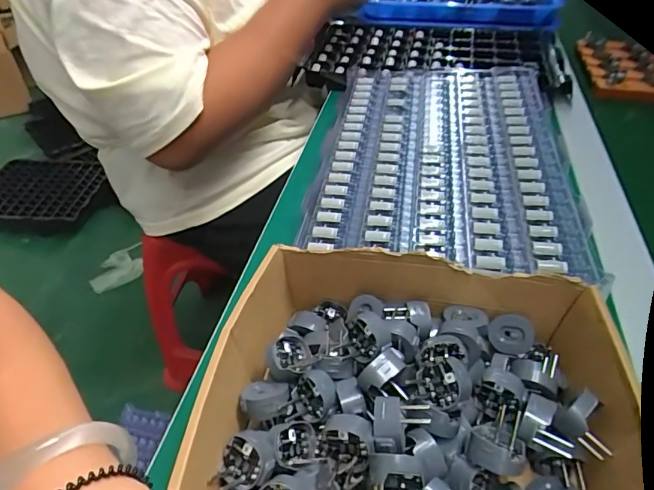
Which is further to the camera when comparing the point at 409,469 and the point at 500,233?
the point at 500,233

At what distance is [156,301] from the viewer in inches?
37.32

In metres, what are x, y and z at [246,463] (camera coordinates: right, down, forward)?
(-0.043, 0.117, 0.248)

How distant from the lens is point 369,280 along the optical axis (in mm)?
328

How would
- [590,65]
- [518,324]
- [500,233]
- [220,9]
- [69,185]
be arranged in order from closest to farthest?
[518,324] → [500,233] → [220,9] → [590,65] → [69,185]

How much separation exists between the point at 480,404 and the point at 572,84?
1.535 feet

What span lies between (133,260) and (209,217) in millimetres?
880

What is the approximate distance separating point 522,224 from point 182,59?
391 mm

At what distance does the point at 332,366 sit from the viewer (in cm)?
28.0

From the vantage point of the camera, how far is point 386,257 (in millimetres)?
307

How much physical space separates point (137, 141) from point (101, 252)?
1.045 m

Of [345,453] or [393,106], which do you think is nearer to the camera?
[345,453]

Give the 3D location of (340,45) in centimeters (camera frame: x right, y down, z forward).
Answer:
(2.1, -31.0, 72.1)

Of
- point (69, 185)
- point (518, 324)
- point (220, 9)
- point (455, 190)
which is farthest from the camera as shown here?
point (69, 185)

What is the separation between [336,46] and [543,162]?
1.351 feet

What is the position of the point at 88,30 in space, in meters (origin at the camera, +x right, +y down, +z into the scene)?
(-0.252, -0.227, 0.492)

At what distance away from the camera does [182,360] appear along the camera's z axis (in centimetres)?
100.3

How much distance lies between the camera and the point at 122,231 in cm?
148.8

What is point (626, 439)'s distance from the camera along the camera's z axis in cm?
22.9

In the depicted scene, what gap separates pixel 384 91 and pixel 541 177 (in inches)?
9.19

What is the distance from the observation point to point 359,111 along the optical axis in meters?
0.540

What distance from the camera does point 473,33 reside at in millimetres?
696

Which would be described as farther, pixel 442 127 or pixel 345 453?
pixel 442 127
